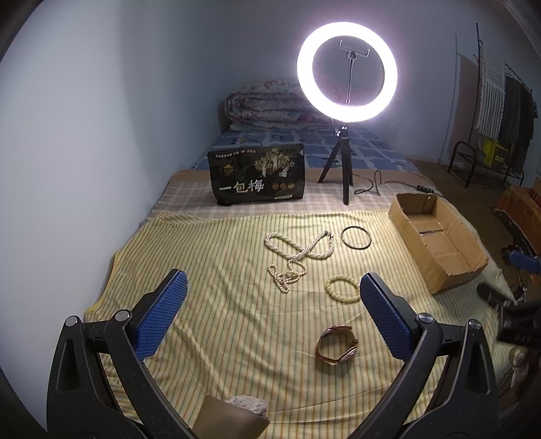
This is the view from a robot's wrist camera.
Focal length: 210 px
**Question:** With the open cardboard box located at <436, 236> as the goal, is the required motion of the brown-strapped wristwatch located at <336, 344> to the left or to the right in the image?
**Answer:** Right

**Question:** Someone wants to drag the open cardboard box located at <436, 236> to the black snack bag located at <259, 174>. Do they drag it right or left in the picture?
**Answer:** Left

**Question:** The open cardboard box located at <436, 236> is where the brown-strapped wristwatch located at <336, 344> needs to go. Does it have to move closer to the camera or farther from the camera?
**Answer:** Farther

